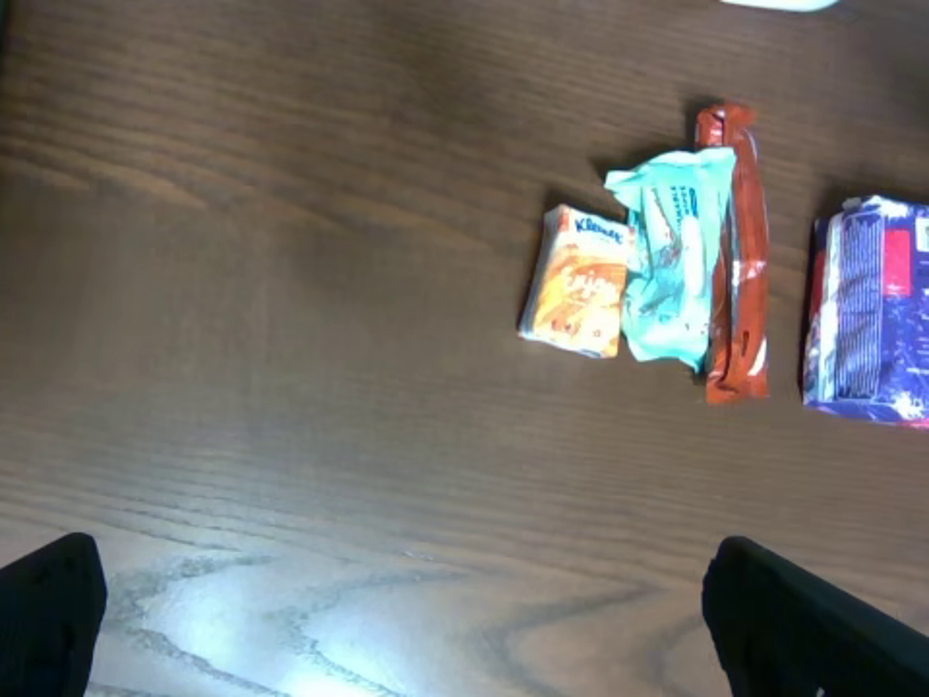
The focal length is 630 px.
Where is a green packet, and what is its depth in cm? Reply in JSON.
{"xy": [672, 192], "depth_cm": 33.6}
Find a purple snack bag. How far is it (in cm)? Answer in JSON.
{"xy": [912, 337], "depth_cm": 33.5}
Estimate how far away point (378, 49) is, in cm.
36.0
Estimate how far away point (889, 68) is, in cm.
40.7
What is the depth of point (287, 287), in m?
0.345
